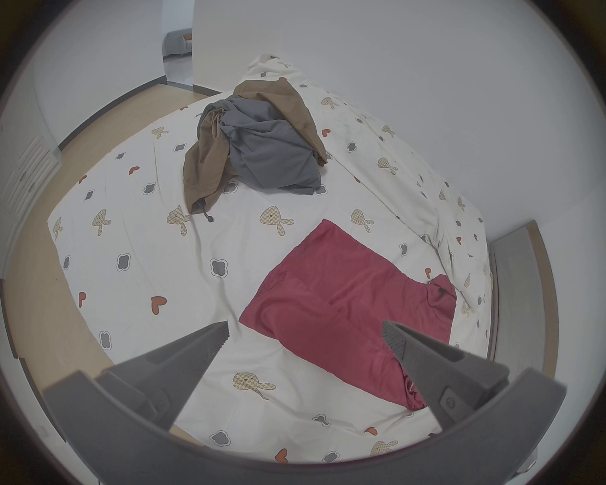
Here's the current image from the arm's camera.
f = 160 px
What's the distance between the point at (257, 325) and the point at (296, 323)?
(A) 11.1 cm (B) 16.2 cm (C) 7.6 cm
C
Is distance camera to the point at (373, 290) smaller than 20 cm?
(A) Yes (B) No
B
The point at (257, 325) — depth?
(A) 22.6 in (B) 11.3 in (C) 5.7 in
B
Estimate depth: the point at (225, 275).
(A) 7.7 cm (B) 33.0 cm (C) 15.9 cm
B
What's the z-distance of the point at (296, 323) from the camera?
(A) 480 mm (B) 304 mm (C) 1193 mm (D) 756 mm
B
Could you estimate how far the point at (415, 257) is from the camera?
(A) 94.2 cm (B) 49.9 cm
B
